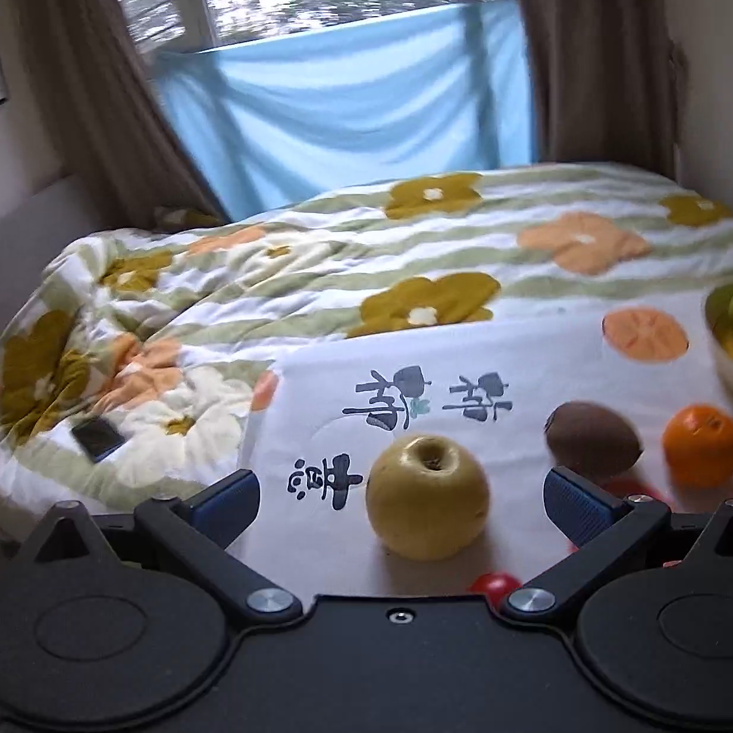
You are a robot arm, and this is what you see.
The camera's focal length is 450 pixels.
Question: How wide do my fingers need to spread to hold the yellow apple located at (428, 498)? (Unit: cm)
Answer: Just about 7.0 cm.

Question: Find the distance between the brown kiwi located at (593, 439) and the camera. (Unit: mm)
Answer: The camera is 263 mm from the brown kiwi located at (593, 439).

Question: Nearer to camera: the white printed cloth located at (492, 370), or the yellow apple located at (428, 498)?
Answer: Looks like the yellow apple.

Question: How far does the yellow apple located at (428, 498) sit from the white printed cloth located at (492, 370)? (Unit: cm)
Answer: That's roughly 16.7 cm.

